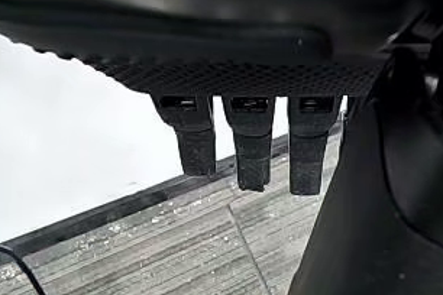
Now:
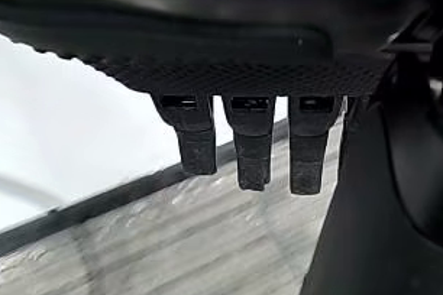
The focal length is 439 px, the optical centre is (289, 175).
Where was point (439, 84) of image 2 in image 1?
on the gripper
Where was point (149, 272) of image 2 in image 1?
[127, 293]
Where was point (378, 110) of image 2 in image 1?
on the gripper
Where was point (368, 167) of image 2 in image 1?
on the gripper
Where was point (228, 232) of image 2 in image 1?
[206, 253]
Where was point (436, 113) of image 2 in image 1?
on the gripper
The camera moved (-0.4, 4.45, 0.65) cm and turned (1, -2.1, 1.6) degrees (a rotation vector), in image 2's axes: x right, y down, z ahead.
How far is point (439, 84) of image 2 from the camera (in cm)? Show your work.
Same point in image 1: it moves with the camera, so can't triangulate
Estimated depth ≈ 6.0 cm
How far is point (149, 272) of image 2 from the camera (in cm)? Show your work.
Same point in image 1: (127, 293)
Lens distortion: small
Without the rotation = (127, 293) rotated by (-1, 2.1, -1.6) degrees = (148, 304)
Shift in y = 304 - 272 = 32 px
Pixels from centre = 304 - 175 = 129 px
Depth = (focal length * move down - pixels from centre * move ahead) / shift = (439 * 4.45 - 129 * 0.65) / 32 = (1953.55 - 83.85) / 32 = 1869.7 / 32 = 58.4 cm
